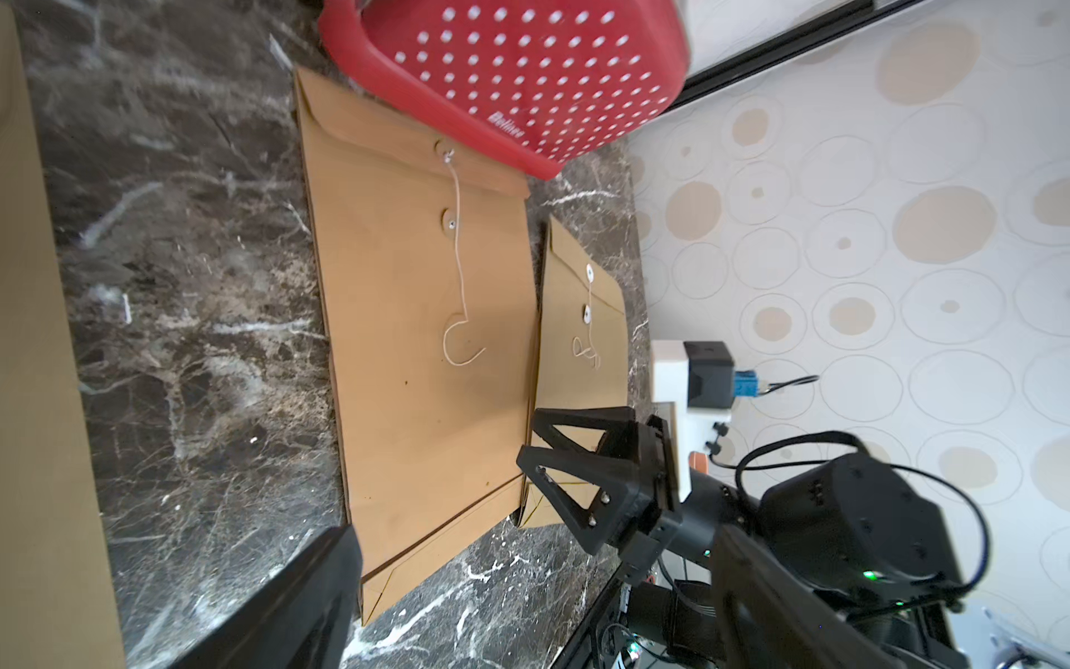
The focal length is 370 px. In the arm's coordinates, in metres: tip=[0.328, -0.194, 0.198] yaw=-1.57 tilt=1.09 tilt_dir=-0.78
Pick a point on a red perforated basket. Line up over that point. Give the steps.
Red perforated basket: pixel (533, 80)
Where the gripper would land: (255, 480)
Error right in the picture ≈ 0.108 m
Error up in the picture ≈ 0.262 m
Picture right, in the arm's axes = (cos(yaw), sin(yaw)) = (cos(-1.57), sin(-1.57)) = (0.001, -1.000)
Picture up, in the arm's axes = (-sin(yaw), cos(yaw)) = (1.000, 0.001)
Move = error right × picture right + error up × picture up = 0.108 × (0.001, -1.000) + 0.262 × (1.000, 0.001) = (0.262, -0.108) m
Goal = tip + move = (0.328, -0.194) + (0.262, -0.108) = (0.590, -0.302) m
Length of the move = √(0.262² + (-0.108)²) = 0.283 m
Already lined up (within 0.02 m)? 0.283 ≥ 0.02, so no
